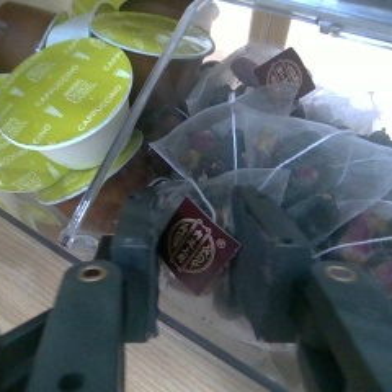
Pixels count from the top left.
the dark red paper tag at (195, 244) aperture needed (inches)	0.7
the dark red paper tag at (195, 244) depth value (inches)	3.4
